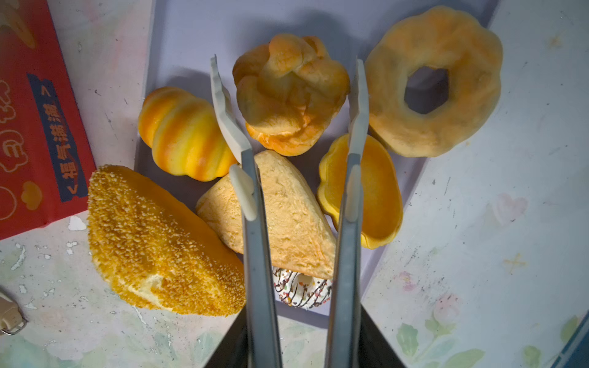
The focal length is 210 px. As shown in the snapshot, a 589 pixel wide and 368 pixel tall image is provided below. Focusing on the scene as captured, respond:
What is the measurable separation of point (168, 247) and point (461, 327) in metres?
0.35

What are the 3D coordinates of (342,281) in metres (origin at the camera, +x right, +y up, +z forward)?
(0.016, -0.030, 0.076)

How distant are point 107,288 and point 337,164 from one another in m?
0.32

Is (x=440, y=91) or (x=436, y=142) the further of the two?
(x=440, y=91)

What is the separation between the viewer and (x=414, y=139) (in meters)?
0.17

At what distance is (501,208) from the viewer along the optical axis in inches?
8.88

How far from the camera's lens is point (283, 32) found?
0.607 feet

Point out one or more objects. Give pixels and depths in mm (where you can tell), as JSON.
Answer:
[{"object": "small orange shell pastry", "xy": [376, 191], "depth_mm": 170}, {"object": "knotted bun", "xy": [290, 95], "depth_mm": 157}, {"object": "ring doughnut", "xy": [478, 95]}]

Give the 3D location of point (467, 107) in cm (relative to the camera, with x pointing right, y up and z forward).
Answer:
(13.1, 6.3, 16.2)

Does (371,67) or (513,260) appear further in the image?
(513,260)

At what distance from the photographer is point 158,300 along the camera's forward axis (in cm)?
17.6

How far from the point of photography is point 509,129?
0.673 feet

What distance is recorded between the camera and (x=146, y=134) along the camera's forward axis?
171 millimetres

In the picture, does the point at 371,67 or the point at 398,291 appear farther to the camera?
the point at 398,291

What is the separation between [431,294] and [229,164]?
0.898 feet

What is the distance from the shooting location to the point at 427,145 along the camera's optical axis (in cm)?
17.4

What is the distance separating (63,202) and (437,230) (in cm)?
37.5

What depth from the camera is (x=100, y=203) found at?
6.45 inches
